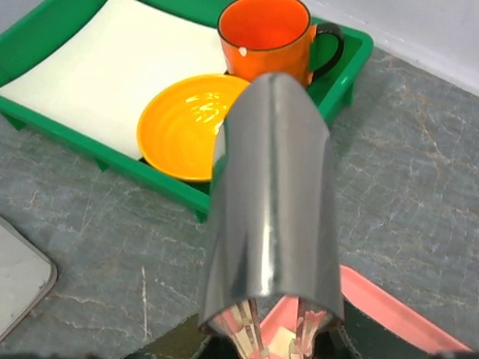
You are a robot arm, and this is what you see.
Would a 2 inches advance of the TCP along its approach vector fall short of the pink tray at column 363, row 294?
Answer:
yes
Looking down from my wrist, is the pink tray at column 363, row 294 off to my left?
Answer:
no
